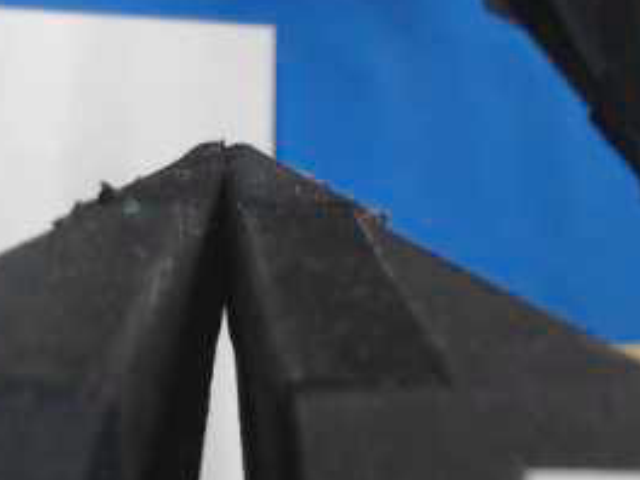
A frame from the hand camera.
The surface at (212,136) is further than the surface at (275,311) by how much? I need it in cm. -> approximately 51.3 cm
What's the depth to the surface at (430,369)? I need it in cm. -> approximately 9.8 cm
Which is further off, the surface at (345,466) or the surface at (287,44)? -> the surface at (287,44)
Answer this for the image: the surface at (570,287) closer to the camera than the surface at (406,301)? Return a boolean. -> false
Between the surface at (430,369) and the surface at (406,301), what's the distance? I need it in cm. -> approximately 1.3 cm
